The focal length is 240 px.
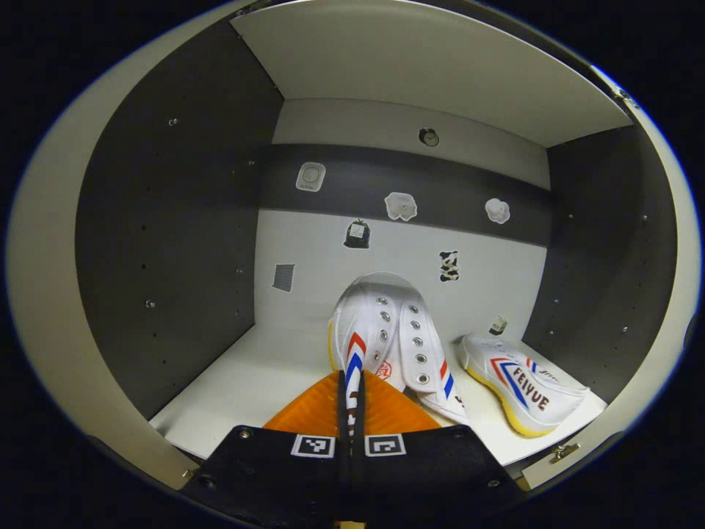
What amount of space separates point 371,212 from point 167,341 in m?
0.289

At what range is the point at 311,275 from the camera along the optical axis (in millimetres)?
327

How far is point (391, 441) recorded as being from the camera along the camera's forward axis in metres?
0.057

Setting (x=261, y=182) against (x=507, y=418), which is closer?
(x=507, y=418)

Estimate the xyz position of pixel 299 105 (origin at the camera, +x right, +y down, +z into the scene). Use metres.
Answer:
(-0.081, -0.282, 0.280)

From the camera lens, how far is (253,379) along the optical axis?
21.8 cm

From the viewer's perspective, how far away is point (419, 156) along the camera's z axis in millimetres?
285

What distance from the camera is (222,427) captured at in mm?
129

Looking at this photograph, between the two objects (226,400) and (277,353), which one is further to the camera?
(277,353)

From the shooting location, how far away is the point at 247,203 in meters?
0.276

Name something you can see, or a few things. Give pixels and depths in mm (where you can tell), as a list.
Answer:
- cabinet shelf (234,389): 190 mm
- white shoe (388,338)

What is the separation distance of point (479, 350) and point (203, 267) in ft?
1.115

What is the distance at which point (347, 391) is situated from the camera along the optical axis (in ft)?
0.346

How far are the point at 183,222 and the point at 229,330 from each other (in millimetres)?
179

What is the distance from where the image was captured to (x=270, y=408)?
0.571 feet

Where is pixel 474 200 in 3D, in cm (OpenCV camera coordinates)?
(17.4, -10.4, 29.0)

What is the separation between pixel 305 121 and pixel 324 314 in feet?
1.084
